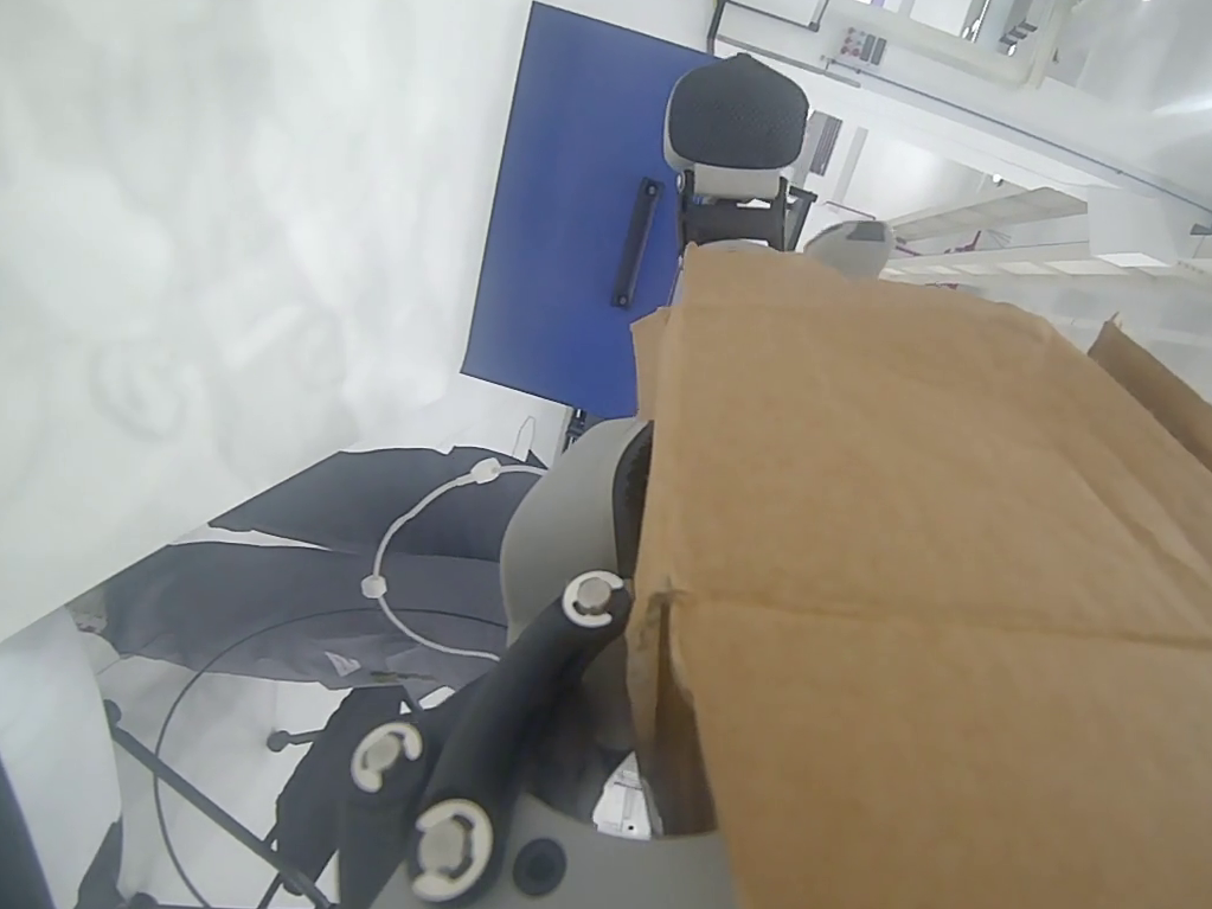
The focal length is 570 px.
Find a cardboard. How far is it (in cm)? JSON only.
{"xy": [1071, 791], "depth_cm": 5.8}
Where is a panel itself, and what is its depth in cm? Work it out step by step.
Location: (591, 83)
Endpoints: (554, 400), (624, 29)
Apparent size = √((624 - 554)² + (400 - 29)²) = 378 px
True size ≈ 38.5 cm
Distance = focal length × true size / apparent size = 570 × 38.5 / 378 = 58.1 cm
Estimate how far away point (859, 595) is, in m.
0.073
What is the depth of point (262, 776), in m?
1.624
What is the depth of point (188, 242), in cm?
23.8
